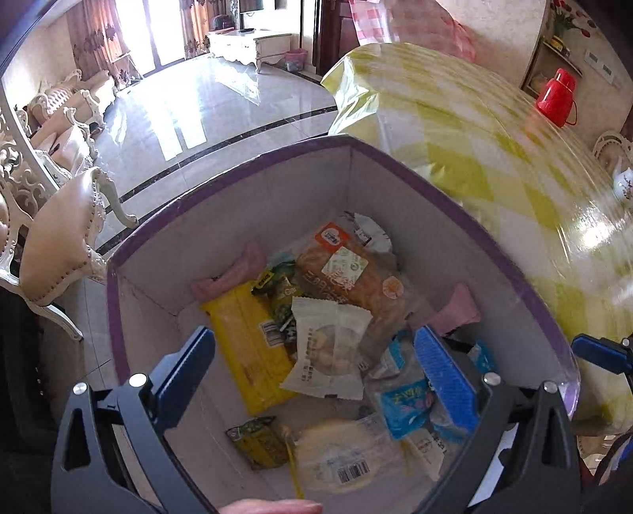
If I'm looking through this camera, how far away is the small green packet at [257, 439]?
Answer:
approx. 16.1 centimetres
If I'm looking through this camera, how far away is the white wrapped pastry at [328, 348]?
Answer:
approx. 17.2 centimetres
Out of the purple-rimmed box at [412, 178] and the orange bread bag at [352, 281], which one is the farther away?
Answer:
the orange bread bag
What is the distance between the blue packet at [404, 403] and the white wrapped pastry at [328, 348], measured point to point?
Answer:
approx. 7.2 centimetres
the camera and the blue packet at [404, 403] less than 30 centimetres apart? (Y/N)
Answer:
Y
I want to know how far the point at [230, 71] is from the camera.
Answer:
approx. 230.4 centimetres
